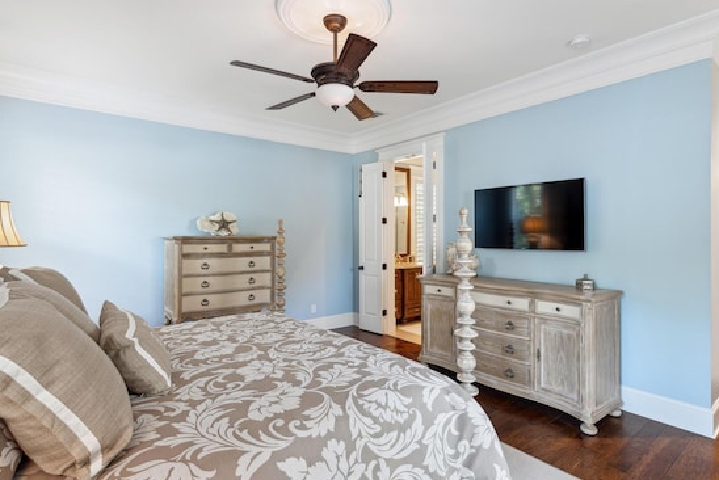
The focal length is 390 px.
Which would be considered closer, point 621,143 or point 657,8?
point 657,8

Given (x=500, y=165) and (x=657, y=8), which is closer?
(x=657, y=8)

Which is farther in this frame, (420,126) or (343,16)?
(420,126)

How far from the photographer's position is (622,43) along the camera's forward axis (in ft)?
9.50

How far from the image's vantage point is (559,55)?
3104mm

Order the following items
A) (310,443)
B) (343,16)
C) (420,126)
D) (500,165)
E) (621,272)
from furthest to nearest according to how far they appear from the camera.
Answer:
1. (420,126)
2. (500,165)
3. (621,272)
4. (343,16)
5. (310,443)

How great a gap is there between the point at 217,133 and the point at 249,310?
2052 mm

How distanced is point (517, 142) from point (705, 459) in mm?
2666

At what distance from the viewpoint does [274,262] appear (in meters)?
4.51

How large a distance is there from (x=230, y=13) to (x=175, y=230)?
96.3 inches

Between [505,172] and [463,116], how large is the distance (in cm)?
80

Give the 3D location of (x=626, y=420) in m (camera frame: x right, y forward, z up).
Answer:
(1.93, 2.84, -1.30)

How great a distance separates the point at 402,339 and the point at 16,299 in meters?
4.27

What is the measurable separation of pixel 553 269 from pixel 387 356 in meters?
2.18

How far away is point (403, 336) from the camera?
5.21 meters

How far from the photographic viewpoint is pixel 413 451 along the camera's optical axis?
1.43 m

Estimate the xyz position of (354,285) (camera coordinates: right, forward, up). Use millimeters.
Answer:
(-68, 5705, -660)

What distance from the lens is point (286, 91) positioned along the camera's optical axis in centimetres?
386

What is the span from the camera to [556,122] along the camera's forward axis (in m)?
3.42

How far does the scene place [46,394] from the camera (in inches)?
38.6

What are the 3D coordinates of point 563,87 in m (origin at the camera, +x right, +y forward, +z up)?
(1.73, 3.35, 1.29)

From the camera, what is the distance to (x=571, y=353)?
9.09 ft

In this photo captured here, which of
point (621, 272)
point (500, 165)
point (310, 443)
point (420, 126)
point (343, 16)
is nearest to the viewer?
point (310, 443)
